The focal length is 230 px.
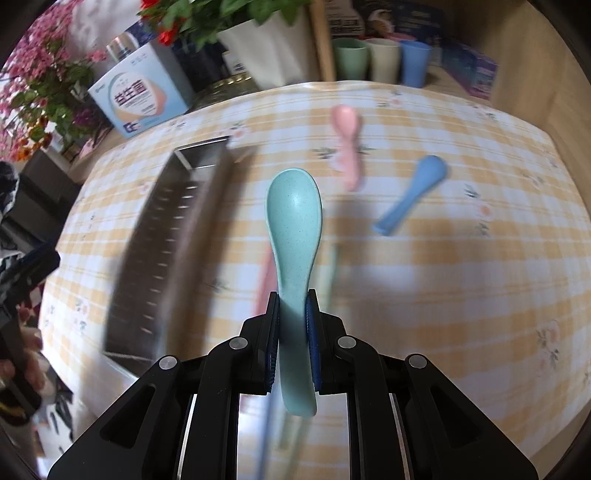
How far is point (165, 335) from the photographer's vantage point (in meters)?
0.157

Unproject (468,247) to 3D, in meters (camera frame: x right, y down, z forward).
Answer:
(0.173, 0.003, 0.175)

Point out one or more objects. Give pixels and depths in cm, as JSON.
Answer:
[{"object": "tray", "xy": [155, 259], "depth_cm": 24.2}]

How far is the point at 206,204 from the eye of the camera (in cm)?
22.1

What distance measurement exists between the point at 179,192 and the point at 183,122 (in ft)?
0.740

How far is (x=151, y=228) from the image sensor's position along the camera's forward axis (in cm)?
24.1

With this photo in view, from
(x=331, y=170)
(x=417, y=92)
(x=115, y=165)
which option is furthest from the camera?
(x=115, y=165)

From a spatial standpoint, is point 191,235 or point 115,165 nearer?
point 191,235

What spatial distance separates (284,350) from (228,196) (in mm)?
204

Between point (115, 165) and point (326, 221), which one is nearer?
point (326, 221)

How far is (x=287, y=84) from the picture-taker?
0.354m

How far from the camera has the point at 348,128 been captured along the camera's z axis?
0.865ft

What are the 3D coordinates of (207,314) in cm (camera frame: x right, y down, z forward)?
(-8.0, 6.5, 20.0)

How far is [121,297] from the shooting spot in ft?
0.633

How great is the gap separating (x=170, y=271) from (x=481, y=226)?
0.345 metres

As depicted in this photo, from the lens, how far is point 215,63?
1.544 ft

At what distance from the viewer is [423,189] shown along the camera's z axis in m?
0.205

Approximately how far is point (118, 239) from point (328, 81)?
435mm
